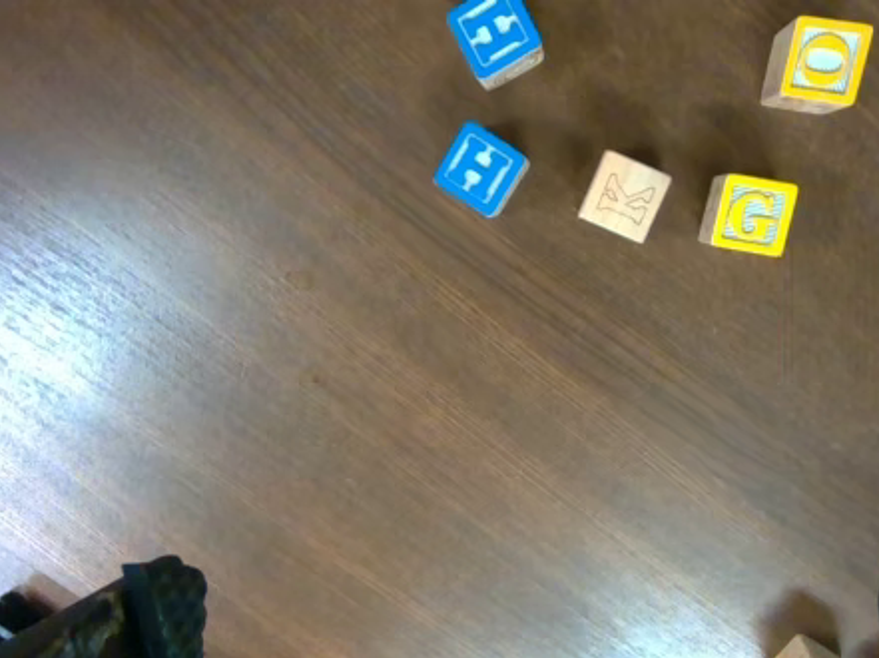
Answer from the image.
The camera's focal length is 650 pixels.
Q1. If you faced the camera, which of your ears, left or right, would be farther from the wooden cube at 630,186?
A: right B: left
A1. A

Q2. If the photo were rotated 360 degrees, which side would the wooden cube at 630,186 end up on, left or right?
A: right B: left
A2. A

